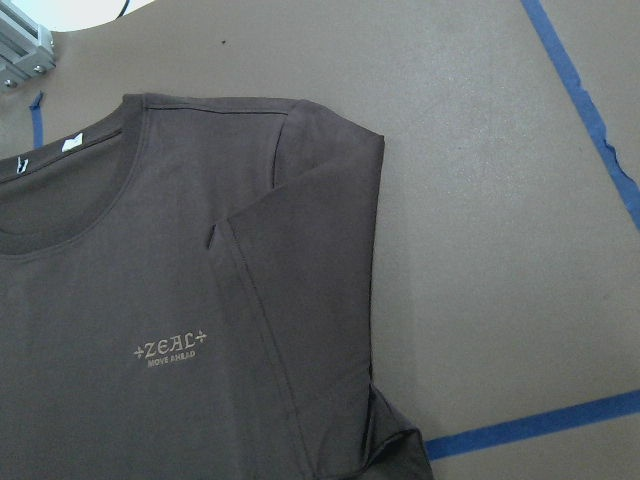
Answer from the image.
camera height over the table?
The camera is at 10.8 inches.
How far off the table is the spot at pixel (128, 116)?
It's 0.0 inches up.
